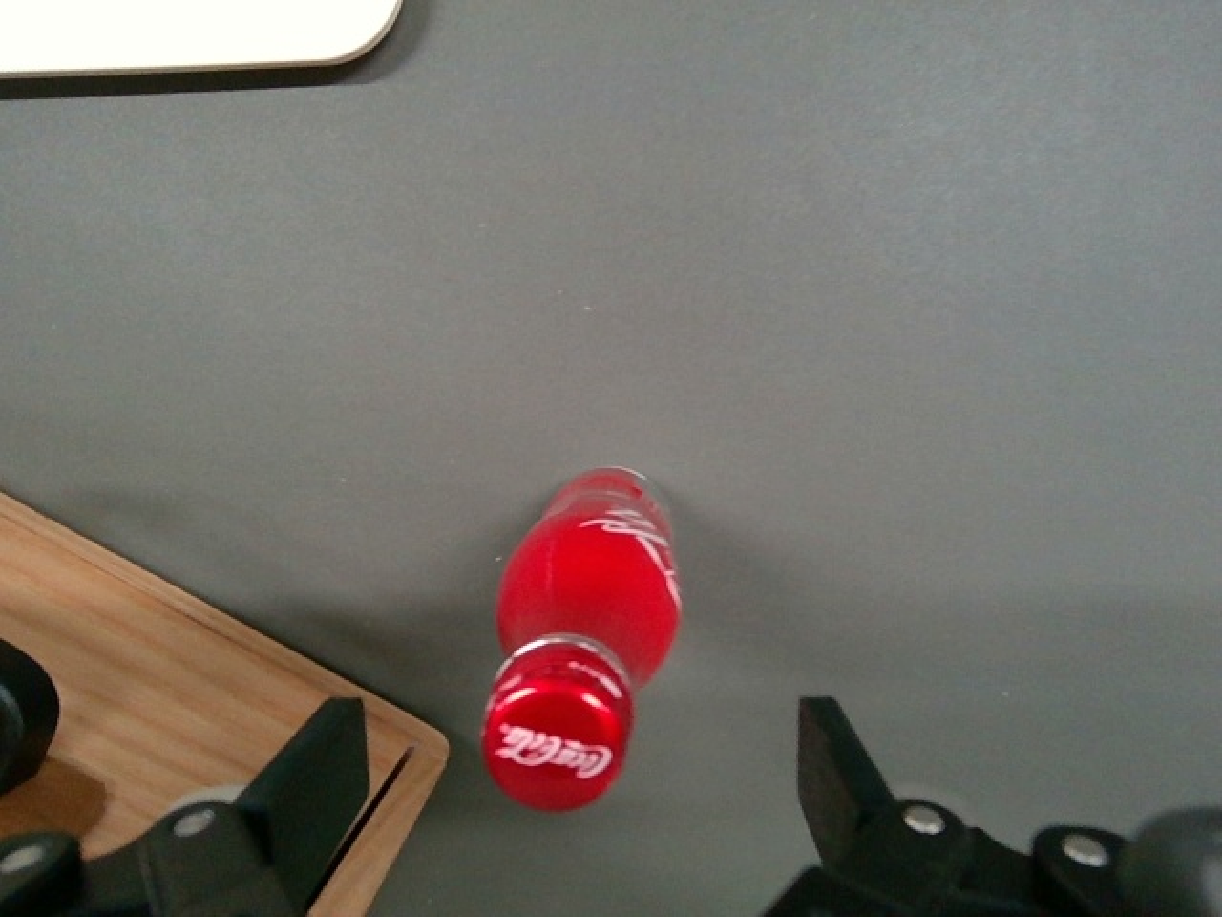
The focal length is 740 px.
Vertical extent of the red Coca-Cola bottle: 0.171 meters
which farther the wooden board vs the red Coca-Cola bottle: the wooden board
